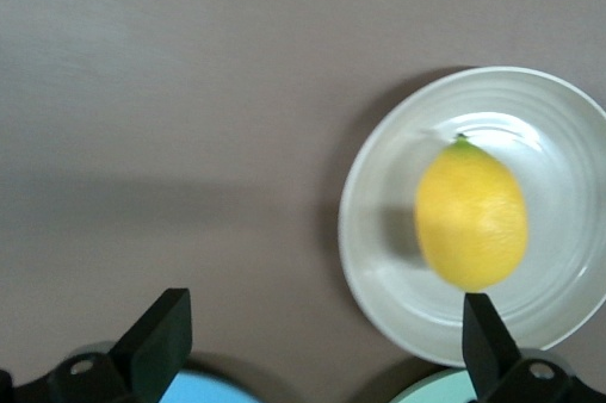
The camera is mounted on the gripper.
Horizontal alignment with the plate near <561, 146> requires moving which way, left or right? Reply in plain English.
The plate near <561, 146> is positioned to the gripper's right.
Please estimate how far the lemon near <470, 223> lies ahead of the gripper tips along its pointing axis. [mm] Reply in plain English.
To be level with the lemon near <470, 223>, the gripper must still advance 81 mm.
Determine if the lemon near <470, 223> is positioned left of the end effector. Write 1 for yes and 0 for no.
0
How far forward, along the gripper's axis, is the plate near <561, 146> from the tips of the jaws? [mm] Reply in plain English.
Moving straight along its axis, the tool tip reaches the level of the plate near <561, 146> after 138 mm.
